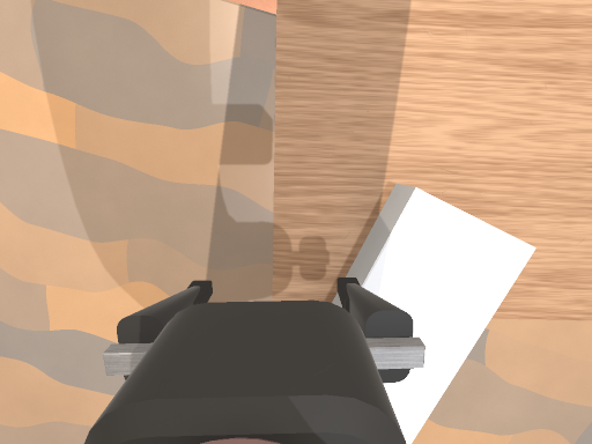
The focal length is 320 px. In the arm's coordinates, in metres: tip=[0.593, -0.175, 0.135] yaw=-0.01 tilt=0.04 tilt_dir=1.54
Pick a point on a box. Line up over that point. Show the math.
Box: at (436, 287)
Spot straight below the gripper: (278, 256)
Error right in the image ≈ 0.090 m
Error up in the image ≈ -0.009 m
Image right, in the arm's axes = (cos(yaw), sin(yaw)) = (cos(-0.01), sin(-0.01)) = (1.000, -0.010)
Image up, in the arm's axes = (-sin(yaw), cos(yaw)) = (0.010, 1.000)
Move = error right × image right + error up × image up = 0.090 × (1.000, -0.010) + (-0.009) × (0.010, 1.000) = (0.090, -0.010) m
Target = tip + move = (0.593, -0.175) + (0.090, -0.010) = (0.683, -0.185) m
Distance to move = √(0.090² + (-0.010)²) = 0.091 m
Lined up before the move (within 0.02 m)? 0.091 ≥ 0.02, so no
